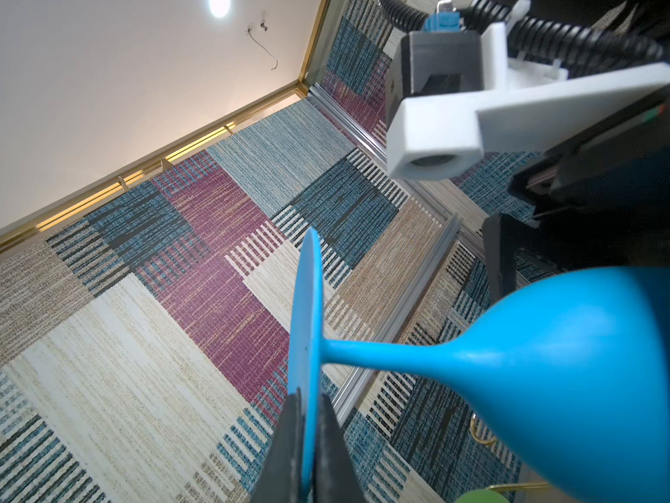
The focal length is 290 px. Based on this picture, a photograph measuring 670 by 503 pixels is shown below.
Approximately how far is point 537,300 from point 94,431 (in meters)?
0.554

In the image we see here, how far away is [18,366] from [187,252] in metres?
0.277

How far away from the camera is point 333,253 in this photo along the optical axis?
69.5 cm

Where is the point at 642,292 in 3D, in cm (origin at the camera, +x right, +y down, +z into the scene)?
(9.1, 1.1, 9.5)

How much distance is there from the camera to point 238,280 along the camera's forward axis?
0.567 meters

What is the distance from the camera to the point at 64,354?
41.0 centimetres

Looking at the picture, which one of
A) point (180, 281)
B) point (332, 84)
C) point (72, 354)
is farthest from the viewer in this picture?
point (332, 84)

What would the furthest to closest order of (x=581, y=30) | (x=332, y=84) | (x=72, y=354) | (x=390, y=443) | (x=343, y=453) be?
1. (x=332, y=84)
2. (x=390, y=443)
3. (x=72, y=354)
4. (x=581, y=30)
5. (x=343, y=453)

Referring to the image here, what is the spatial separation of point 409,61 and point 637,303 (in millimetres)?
99

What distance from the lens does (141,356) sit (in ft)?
1.481

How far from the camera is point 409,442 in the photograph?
1.968 feet

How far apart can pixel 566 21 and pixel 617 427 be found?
16.3cm

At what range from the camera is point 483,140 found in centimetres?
12.4

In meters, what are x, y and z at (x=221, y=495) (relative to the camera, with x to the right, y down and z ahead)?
(-0.174, 0.346, 0.436)

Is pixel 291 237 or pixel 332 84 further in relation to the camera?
pixel 332 84

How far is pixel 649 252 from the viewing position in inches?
5.49

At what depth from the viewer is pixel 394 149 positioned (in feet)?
0.407

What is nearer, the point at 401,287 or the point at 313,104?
the point at 401,287

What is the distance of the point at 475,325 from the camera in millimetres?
109

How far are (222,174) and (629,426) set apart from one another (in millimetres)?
686

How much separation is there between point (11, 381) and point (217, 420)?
290 millimetres

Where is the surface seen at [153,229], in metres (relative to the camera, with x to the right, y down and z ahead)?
(-0.350, -0.041, 0.533)
